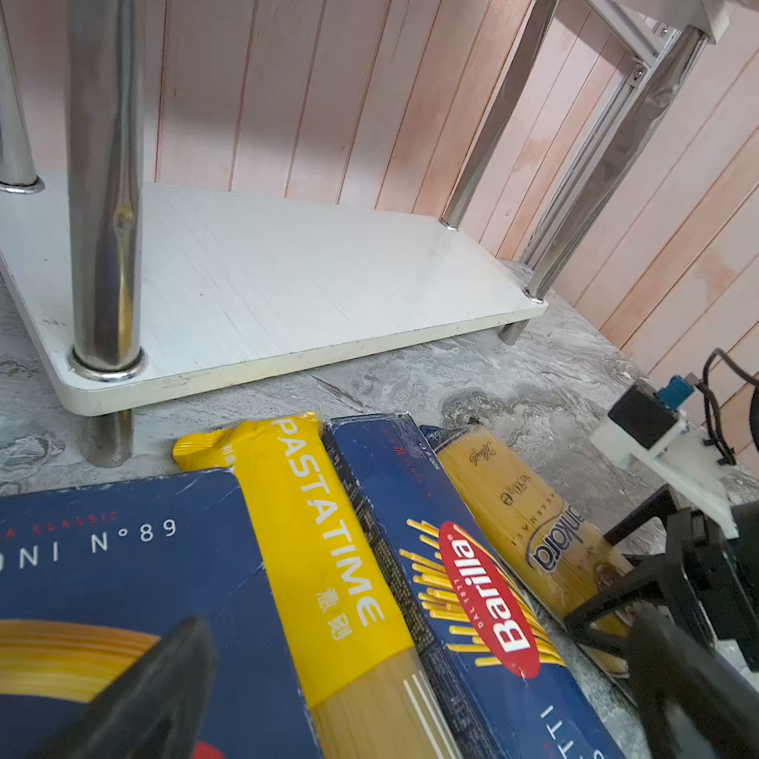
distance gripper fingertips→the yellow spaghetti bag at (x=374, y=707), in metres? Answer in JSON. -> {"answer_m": 0.109}
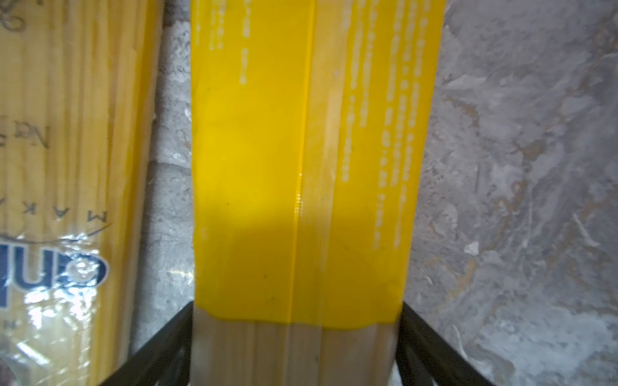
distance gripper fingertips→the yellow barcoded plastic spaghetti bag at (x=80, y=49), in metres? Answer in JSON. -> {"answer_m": 0.120}
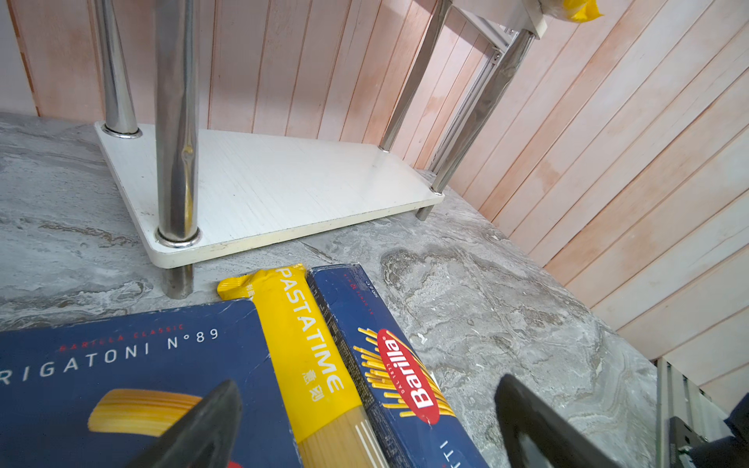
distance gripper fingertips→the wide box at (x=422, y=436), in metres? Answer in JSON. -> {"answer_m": 0.148}
